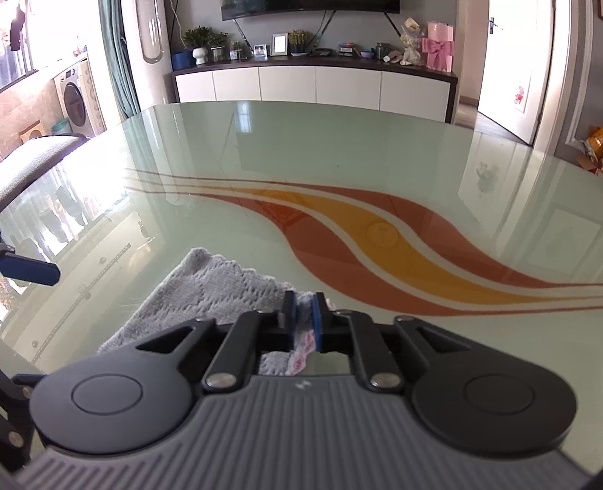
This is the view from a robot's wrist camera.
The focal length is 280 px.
Q: Point to the long white sideboard, then give the depth in centimetres. If something is missing from the image, reply not visible.
A: [312, 88], 150.1 cm
Q: Find the distance between point [340, 158] and the camera. Report lengths in centimetres.
A: 33.4
